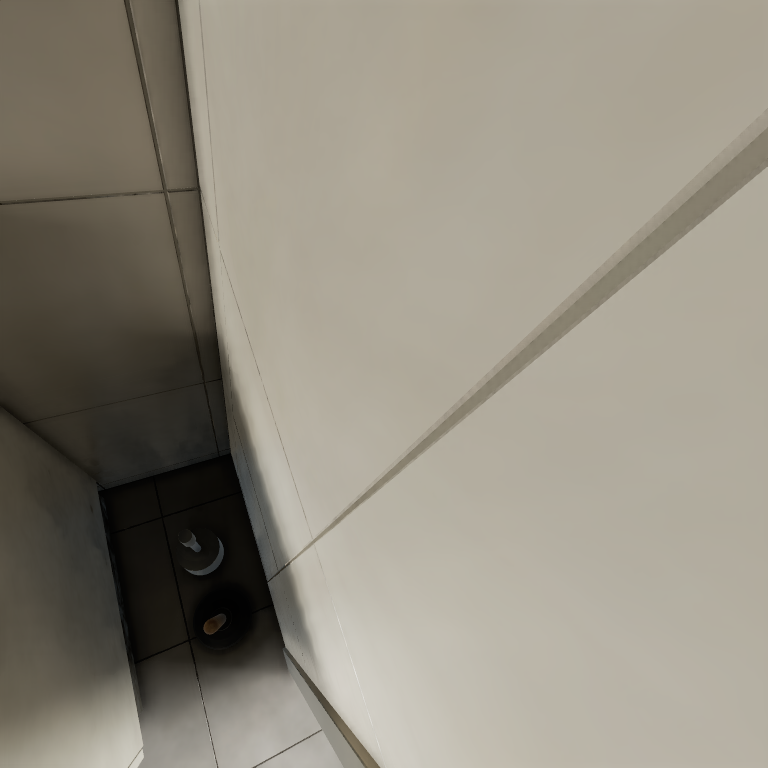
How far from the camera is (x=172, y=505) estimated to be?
3.905 ft

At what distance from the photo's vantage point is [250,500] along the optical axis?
0.976 meters

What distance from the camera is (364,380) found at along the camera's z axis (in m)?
0.160

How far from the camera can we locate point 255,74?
0.190m

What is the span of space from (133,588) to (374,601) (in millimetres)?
1125

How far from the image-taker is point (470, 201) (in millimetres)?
85

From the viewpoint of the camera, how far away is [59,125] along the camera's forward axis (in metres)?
0.356

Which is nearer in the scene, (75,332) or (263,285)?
(263,285)

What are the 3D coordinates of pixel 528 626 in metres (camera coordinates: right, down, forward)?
(0.032, 0.054, 0.102)

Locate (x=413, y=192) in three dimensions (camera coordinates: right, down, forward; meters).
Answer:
(0.007, -0.043, 0.102)

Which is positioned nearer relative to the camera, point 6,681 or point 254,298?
point 254,298

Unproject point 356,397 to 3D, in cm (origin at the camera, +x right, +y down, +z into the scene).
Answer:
(-1.0, 0.5, 17.2)

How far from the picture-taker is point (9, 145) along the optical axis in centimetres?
35.5

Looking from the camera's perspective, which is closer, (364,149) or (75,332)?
(364,149)

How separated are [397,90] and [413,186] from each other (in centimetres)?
2.0

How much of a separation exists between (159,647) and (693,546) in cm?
129.0

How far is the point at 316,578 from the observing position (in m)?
0.378

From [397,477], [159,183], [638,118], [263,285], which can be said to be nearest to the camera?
[638,118]

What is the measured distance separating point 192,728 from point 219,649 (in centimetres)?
15.8

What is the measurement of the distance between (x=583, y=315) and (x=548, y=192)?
19 millimetres

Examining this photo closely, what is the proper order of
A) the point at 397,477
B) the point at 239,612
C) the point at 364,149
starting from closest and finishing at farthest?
the point at 364,149 < the point at 397,477 < the point at 239,612

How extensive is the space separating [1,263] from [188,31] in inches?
12.08

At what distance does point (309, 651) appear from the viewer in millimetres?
586
